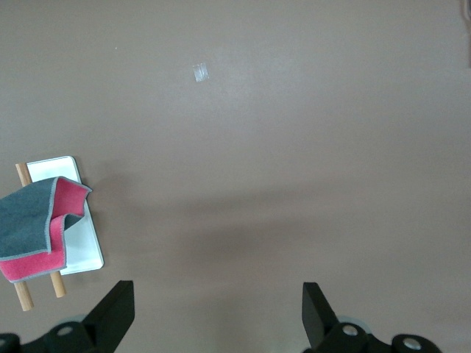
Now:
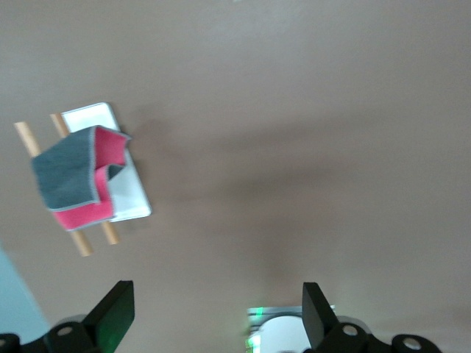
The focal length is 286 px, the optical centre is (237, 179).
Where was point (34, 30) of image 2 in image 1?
[11, 89]
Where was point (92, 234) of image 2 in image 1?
[37, 286]
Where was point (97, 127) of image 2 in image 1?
[59, 178]
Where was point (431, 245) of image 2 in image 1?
[369, 298]
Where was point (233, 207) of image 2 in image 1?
[187, 261]
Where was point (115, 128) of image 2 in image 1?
[77, 180]
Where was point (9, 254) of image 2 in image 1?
out of view
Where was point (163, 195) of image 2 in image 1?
[117, 248]
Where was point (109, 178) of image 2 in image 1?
[64, 228]
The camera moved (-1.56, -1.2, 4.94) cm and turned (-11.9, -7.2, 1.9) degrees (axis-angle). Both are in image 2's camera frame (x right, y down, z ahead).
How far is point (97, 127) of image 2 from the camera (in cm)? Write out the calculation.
Match in image 1: (59, 178)
Lens distortion: small
Without the rotation = (59, 178) rotated by (11.9, 7.2, -1.9) degrees = (102, 125)
Disparity in x = 102 - 97 = 5 px, too small to triangulate
Estimated depth: about 47.3 cm
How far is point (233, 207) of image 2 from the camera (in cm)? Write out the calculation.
Match in image 1: (187, 261)
Lens distortion: small
Without the rotation = (187, 261) rotated by (11.9, 7.2, -1.9) degrees = (226, 200)
Disparity in x = 226 - 233 = -7 px, too small to triangulate
Estimated depth: about 57.7 cm
